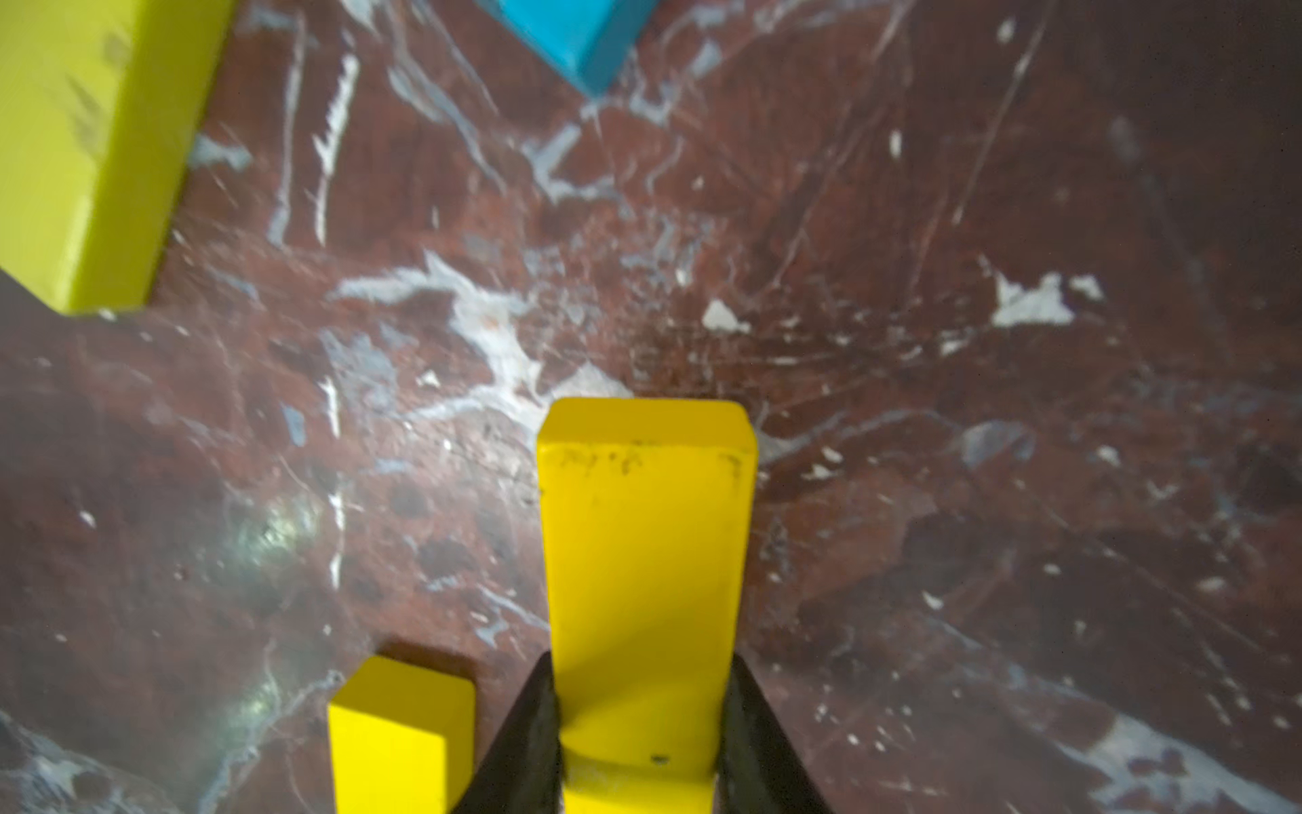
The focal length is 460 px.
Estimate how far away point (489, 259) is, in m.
0.09
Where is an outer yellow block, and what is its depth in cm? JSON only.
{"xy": [400, 710], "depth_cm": 10.8}
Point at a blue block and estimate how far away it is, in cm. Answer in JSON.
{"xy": [580, 35], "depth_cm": 6.3}
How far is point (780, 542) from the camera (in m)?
0.09
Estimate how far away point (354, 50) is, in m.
0.08
